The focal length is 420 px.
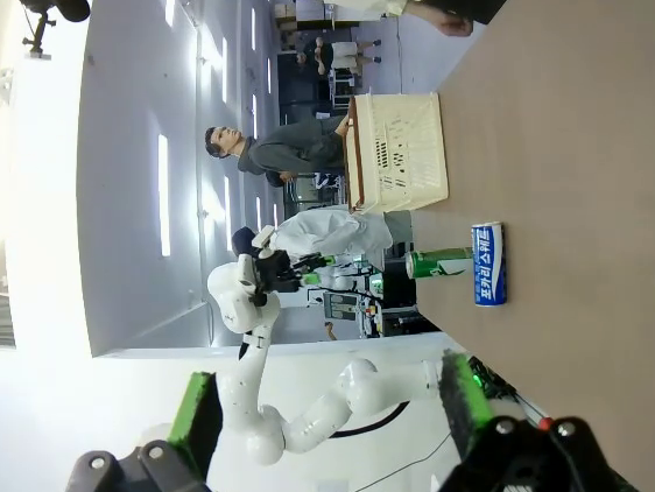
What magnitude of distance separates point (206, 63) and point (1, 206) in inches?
115.22

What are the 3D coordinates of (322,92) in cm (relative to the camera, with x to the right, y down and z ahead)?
(-9.1, -247.0, 642.2)

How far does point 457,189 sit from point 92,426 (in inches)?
97.35

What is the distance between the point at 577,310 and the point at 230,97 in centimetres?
545.2

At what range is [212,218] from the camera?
14.895 feet

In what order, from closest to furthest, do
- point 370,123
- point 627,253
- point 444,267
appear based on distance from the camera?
point 627,253 < point 444,267 < point 370,123

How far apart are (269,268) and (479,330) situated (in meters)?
0.491

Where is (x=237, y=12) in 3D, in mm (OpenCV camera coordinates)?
(-1322, -3399, 5323)

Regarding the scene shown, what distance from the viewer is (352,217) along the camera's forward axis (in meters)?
2.197

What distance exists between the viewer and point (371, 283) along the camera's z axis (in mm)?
3353

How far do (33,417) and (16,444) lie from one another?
364 millimetres

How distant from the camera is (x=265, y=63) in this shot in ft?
20.690

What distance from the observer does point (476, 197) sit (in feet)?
2.482

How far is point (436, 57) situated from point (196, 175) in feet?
8.472

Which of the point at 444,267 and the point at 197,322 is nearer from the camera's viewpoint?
the point at 444,267

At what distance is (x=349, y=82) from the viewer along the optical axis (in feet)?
20.283

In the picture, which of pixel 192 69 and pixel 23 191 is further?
pixel 192 69

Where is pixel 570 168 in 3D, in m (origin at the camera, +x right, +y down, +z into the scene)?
(0.285, -0.093, 0.427)

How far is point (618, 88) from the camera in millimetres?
313

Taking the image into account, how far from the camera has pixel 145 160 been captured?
3.020 metres

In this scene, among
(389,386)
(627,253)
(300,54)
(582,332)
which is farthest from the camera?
(300,54)

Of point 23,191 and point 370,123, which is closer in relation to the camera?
point 370,123

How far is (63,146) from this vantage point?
209.6 centimetres
